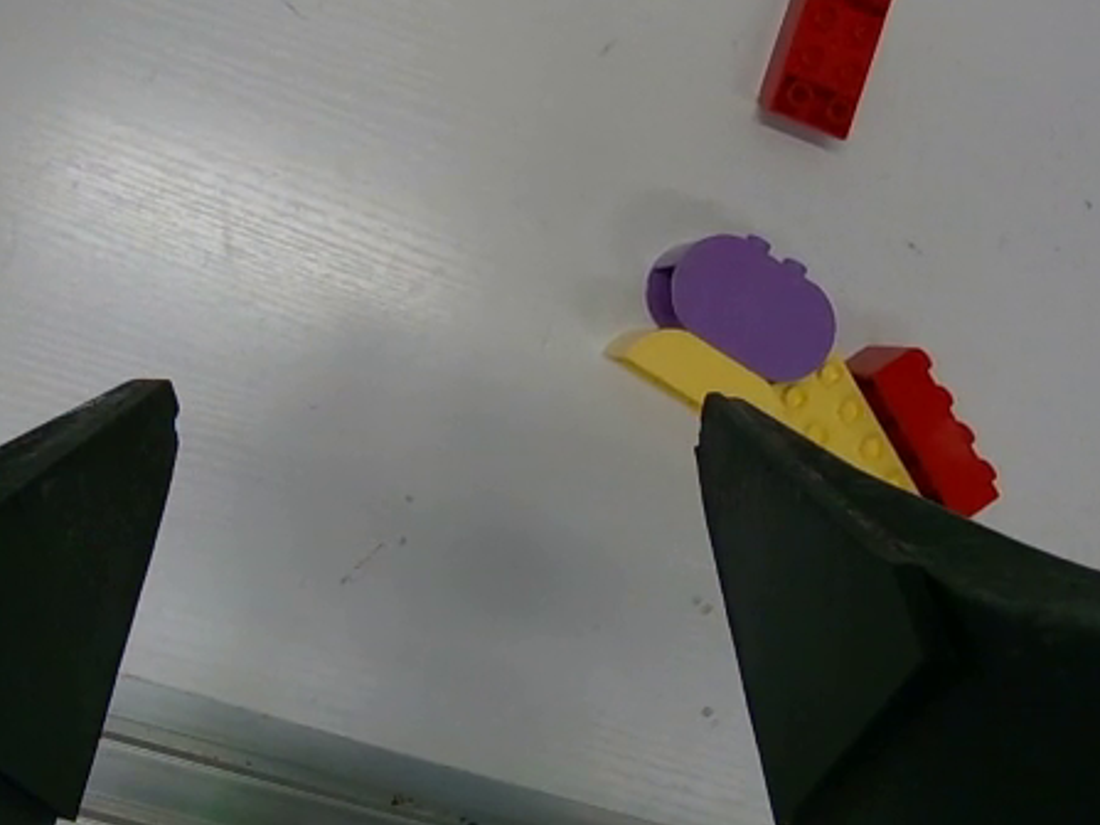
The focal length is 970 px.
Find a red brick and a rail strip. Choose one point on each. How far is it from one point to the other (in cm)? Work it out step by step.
Red brick: pixel (828, 45), depth: about 35.5 cm
Rail strip: pixel (298, 786), depth: about 34.6 cm
Offset across the image: about 33.1 cm
Depth offset = 35.5 - 34.6 = 0.9 cm
Total distance = sqrt(offset across the image^2 + depth offset^2) = sqrt(33.1^2 + 0.9^2) = 33.1 cm
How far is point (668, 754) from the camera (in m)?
0.36
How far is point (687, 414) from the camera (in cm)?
36.4
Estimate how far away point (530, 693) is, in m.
0.35
